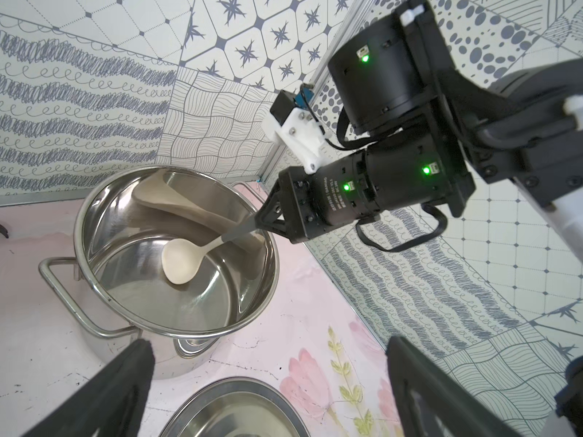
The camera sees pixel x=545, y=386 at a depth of 53.3 centimetres.
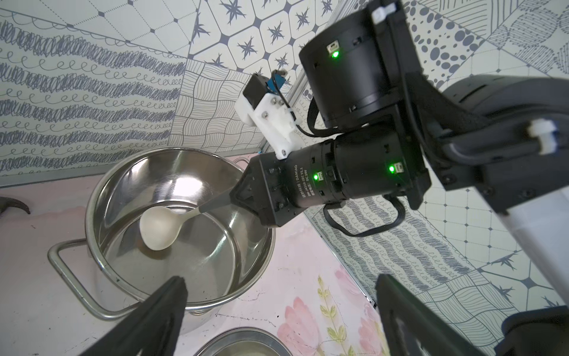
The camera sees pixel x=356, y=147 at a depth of 15.4 centimetres.
